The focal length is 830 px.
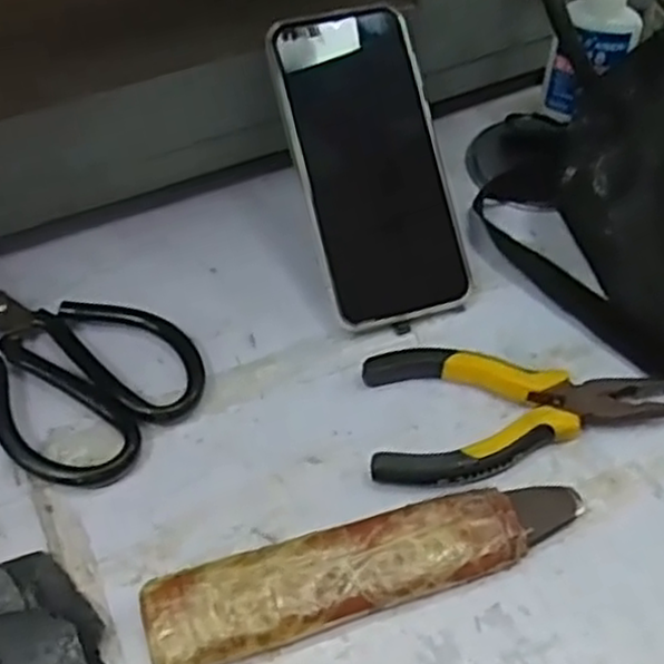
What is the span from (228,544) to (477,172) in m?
0.28

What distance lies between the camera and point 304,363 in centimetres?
42.4

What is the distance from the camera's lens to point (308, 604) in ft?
1.08

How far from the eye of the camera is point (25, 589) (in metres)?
0.34

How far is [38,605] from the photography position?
1.104 feet

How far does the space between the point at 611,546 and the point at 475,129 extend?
286 millimetres

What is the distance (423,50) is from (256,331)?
19.0cm

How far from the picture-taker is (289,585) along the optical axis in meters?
0.33

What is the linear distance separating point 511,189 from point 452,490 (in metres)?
0.21

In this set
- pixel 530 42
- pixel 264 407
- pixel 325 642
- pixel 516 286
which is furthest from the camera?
pixel 530 42

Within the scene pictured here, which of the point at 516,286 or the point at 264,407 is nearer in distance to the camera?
the point at 264,407

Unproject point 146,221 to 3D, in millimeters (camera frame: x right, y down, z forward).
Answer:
(-110, -65, 488)

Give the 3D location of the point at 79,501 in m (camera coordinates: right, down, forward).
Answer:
(-0.115, 0.077, 0.374)

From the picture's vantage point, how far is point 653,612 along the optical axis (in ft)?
1.13

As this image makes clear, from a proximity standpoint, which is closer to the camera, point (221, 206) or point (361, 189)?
point (361, 189)

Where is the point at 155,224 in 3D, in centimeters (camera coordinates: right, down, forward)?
(-10.4, -6.3, 48.5)

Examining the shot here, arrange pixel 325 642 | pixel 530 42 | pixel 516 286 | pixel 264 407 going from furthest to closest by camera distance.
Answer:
pixel 530 42 > pixel 516 286 > pixel 264 407 > pixel 325 642

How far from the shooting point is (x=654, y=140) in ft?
1.34

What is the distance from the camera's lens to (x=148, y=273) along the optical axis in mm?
456

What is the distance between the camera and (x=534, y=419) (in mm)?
383

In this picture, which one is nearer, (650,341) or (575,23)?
(650,341)

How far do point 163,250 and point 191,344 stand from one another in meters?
0.07

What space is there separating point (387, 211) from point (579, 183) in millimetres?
102
